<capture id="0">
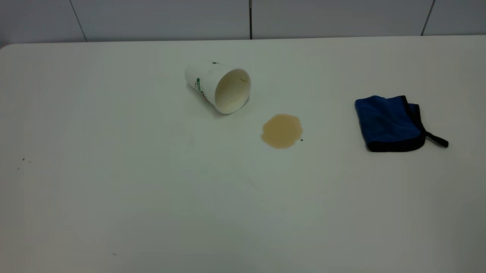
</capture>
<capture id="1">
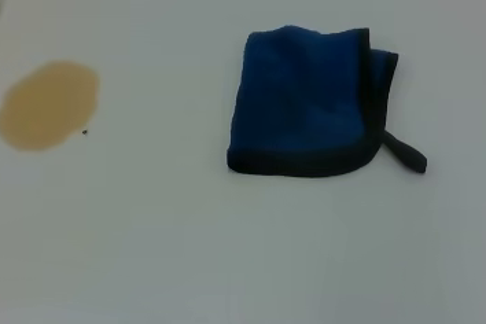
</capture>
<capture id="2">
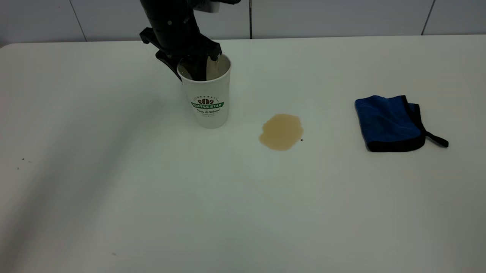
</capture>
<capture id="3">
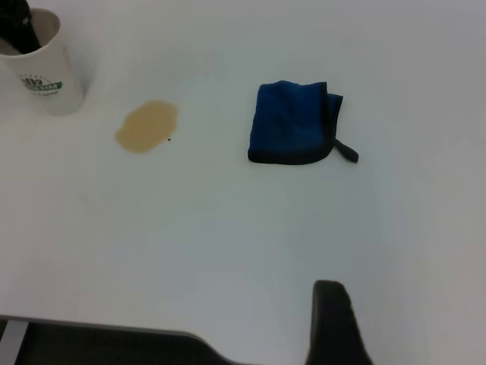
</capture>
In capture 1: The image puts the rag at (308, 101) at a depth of 59.1 cm.
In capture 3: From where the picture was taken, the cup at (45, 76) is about 57.8 cm away.
